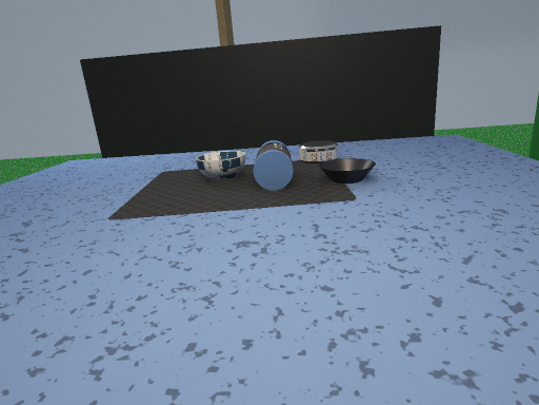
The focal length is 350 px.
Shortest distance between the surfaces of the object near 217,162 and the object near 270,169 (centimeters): 2.3 cm
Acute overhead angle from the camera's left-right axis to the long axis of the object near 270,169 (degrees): 89°
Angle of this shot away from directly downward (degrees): 72°
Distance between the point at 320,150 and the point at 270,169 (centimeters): 20.2 cm
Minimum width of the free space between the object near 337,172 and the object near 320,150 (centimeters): 9.4 cm
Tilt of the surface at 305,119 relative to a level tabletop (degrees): 90°
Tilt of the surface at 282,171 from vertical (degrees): 0°
